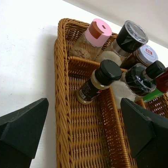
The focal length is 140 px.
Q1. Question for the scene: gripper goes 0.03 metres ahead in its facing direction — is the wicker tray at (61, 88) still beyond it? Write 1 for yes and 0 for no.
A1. 1

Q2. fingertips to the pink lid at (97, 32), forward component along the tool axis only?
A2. Roughly 16.0 centimetres ahead of the tips.

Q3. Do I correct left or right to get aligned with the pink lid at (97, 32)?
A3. That's right.

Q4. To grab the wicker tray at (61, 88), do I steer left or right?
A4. I'm going with left.

